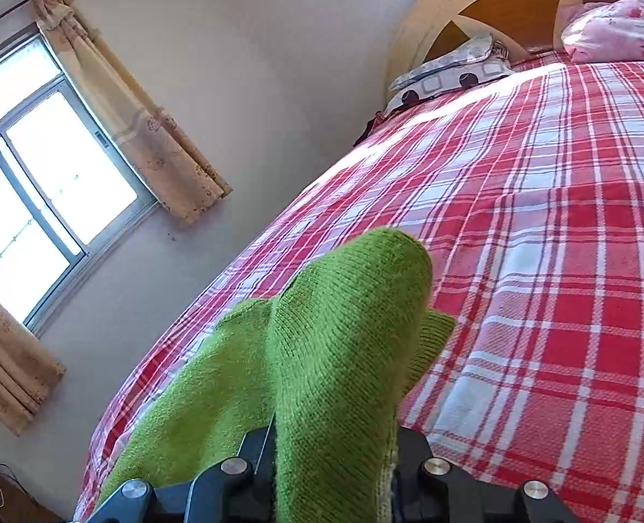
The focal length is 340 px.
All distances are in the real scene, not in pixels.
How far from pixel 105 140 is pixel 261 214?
37.58 inches

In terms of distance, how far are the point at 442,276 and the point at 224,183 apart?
1.477m

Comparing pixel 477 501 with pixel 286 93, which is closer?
pixel 477 501

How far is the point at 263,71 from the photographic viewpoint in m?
1.837

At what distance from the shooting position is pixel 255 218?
173.3 cm

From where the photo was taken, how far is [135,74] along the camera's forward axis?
4.480 ft

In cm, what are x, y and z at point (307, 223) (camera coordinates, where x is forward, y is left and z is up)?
(71.2, 3.2, 8.1)

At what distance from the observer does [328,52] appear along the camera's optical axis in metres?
1.728

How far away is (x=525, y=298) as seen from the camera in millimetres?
231

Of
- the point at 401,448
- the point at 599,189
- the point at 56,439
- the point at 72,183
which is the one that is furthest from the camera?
the point at 72,183

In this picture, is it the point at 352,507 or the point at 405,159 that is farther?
the point at 405,159

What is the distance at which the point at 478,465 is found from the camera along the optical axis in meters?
0.151

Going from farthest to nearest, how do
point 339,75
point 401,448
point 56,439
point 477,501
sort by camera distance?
1. point 339,75
2. point 56,439
3. point 401,448
4. point 477,501

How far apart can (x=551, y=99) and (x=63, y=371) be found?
1842mm

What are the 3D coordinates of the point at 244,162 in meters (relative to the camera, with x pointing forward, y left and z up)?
(1.719, 0.412, 0.546)

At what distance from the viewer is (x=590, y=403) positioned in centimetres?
13.3

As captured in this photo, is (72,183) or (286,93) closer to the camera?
(72,183)

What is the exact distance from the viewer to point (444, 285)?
1.002 ft

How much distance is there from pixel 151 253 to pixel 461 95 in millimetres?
1473

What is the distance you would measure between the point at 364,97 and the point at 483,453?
1.990 m

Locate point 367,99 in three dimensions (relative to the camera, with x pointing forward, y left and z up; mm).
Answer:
(1811, -259, 972)

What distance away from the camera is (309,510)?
0.061m

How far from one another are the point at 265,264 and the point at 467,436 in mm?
546
